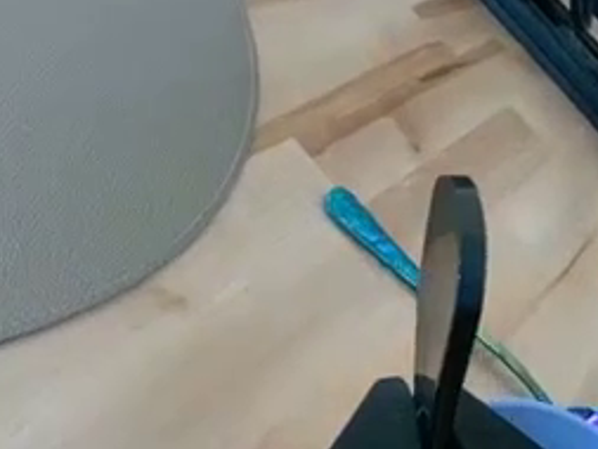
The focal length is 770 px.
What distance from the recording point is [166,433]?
0.230m

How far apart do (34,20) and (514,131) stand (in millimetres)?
287

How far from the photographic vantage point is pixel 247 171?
12.50 inches

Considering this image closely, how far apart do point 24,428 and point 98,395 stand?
0.023 metres

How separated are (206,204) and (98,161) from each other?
0.137 ft

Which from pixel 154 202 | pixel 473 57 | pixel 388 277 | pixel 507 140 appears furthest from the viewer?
pixel 473 57

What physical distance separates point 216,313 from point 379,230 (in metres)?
0.099

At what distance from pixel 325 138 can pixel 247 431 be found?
16.0 centimetres

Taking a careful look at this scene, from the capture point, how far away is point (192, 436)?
23.4 centimetres

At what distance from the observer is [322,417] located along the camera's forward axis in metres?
0.265

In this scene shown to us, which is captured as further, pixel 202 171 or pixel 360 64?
pixel 360 64

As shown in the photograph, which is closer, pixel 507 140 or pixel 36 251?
pixel 36 251

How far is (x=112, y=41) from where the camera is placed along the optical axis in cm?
31.9

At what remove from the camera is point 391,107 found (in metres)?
0.407

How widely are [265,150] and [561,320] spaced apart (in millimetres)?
175

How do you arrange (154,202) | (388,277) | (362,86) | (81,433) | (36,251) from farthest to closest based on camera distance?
1. (362,86)
2. (388,277)
3. (154,202)
4. (36,251)
5. (81,433)

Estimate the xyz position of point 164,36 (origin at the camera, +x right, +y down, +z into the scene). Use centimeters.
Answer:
(-5.6, -7.9, 33.8)

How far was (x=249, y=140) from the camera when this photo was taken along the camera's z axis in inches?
12.94

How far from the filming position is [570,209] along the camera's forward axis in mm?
453

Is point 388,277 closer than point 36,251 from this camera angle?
No

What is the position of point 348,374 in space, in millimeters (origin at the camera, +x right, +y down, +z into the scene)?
(19, 56, 282)

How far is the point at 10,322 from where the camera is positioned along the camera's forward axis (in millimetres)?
226

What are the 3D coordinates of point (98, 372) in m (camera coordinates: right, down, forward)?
(-0.059, 0.044, 0.231)
